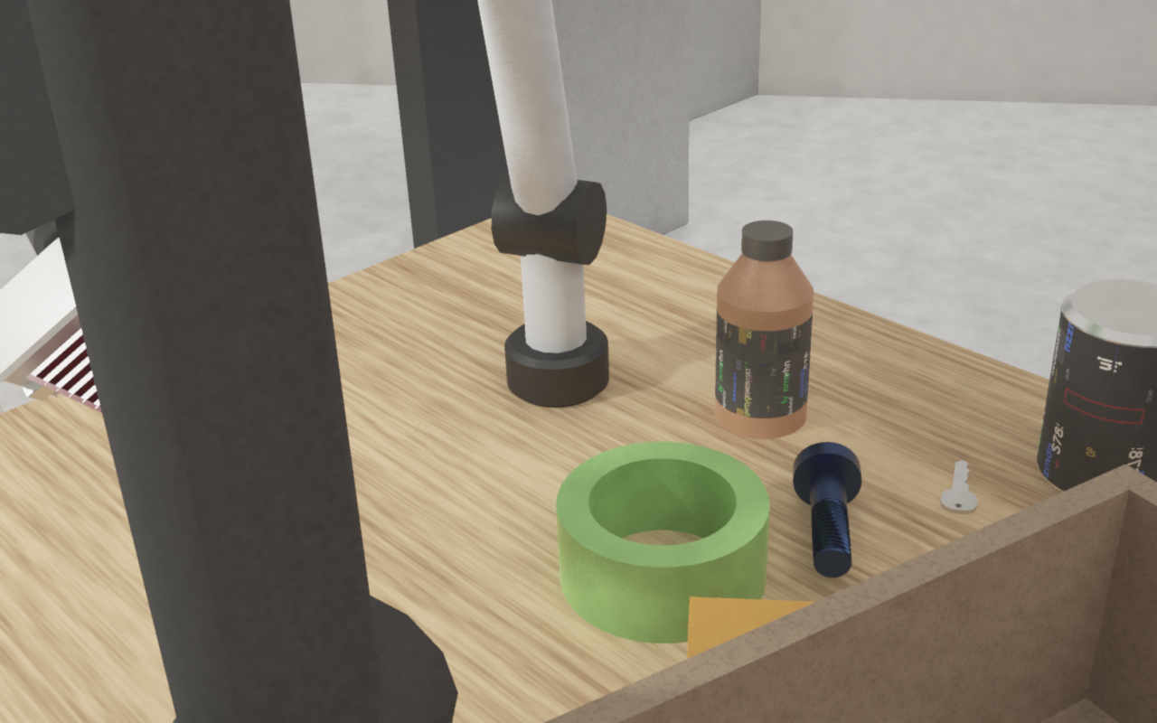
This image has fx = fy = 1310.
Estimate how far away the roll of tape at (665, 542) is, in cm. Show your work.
Physical size ≈ 10.5 cm
Edge pixels: (558, 542), (767, 542)
Size in pixels = 767 − 558 = 209 px
Distance = focal length × physical size ÷ size in pixels = 1310 × 10.5 ÷ 209 = 65.8 cm
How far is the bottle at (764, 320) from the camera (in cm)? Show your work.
Physical size ≈ 13.4 cm
Edge pixels: (761, 438), (767, 221)
Size in pixels = √((767 − 761)² + (438 − 221)²) = 217 px
Distance = focal length × physical size ÷ size in pixels = 1310 × 13.4 ÷ 217 = 80.9 cm
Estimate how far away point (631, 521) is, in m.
0.723
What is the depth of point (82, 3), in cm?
26.7
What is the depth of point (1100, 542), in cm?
55.2
